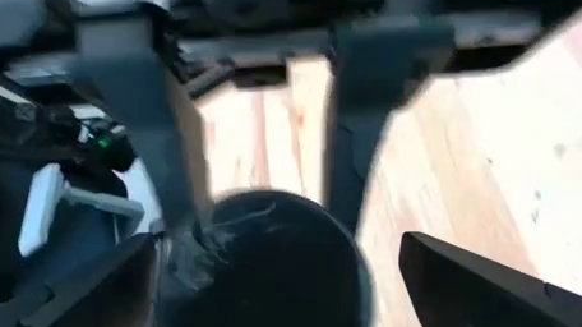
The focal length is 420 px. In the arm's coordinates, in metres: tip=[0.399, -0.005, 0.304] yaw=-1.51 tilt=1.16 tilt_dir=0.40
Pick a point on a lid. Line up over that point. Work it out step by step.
Lid: pixel (267, 296)
Going straight down, the gripper lands at: (276, 249)
Error right in the picture ≈ 0.009 m (measured parallel to the ground, though from here the point appears left of the landing spot)
Error up in the picture ≈ -0.022 m
Picture right, in the arm's axes = (cos(yaw), sin(yaw)) = (cos(-1.51), sin(-1.51)) = (0.061, -0.998)
Picture up, in the arm's axes = (-sin(yaw), cos(yaw)) = (0.998, 0.061)
Move = error right * picture right + error up * picture up = 0.009 * (0.061, -0.998) + (-0.022) * (0.998, 0.061) = (-0.021, -0.010) m
Target = tip + move = (0.399, -0.005) + (-0.021, -0.010) = (0.378, -0.015) m
Distance to move = sqrt((-0.021)^2 + (-0.010)^2) = 0.023 m
Lined up already (within 0.02 m)? 0.023 >= 0.02, so no
